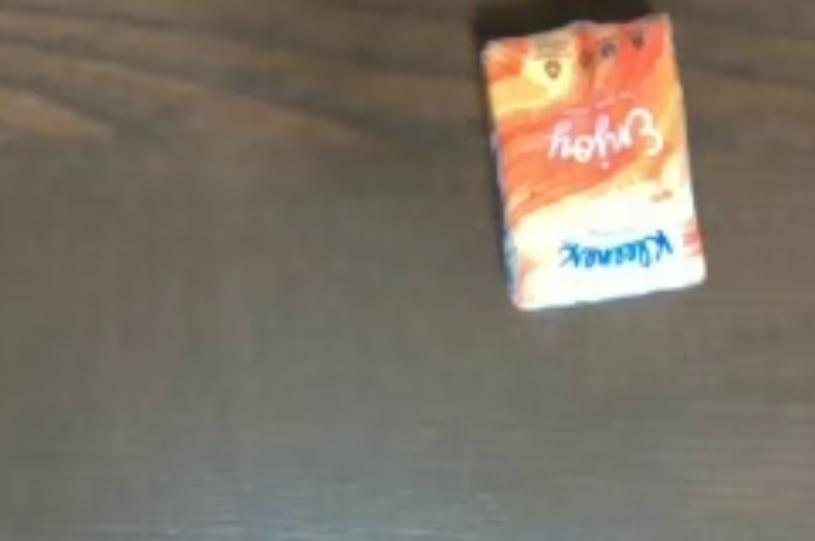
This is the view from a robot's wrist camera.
width across the orange packet: 5 cm
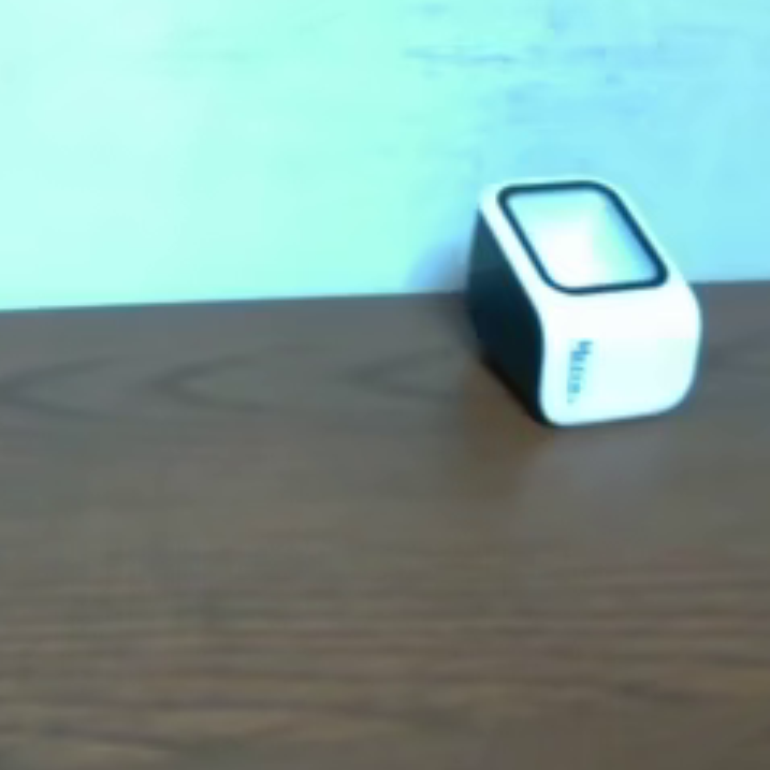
width across the white barcode scanner: 12 cm
